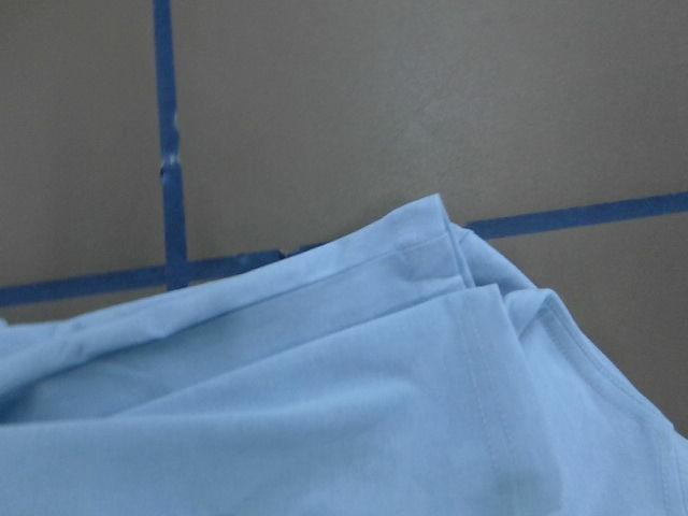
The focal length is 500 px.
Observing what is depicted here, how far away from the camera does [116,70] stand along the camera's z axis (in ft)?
0.887

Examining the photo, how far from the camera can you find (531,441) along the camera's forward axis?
0.196 m

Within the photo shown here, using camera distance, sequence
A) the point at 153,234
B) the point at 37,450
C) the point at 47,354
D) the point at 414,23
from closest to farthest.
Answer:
the point at 37,450, the point at 47,354, the point at 153,234, the point at 414,23

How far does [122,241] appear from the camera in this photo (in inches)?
9.34

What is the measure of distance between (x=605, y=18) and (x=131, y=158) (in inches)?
10.59

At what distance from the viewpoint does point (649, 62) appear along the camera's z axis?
0.267 m

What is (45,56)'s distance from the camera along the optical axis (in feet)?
0.901

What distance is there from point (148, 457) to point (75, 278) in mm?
94

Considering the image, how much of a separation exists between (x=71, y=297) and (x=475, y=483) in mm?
192

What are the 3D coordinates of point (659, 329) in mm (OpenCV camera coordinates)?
(139, 32, 220)

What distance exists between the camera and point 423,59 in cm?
27.0

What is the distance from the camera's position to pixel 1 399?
0.668ft

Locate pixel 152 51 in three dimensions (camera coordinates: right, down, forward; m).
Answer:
(-0.107, -0.114, 0.274)

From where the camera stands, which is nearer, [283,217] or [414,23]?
[283,217]

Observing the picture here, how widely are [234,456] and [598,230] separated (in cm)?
19.1

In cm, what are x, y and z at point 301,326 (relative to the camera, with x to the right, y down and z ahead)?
(-1.9, 3.0, 21.6)

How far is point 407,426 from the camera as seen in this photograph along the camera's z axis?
19.9 cm

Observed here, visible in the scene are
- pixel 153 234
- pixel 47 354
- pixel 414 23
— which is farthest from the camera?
pixel 414 23

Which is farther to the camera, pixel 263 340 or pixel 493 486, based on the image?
pixel 263 340

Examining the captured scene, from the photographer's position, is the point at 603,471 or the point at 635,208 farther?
the point at 635,208

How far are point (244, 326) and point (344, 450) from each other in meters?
0.067

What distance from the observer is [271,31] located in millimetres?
278

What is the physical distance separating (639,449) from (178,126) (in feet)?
0.850
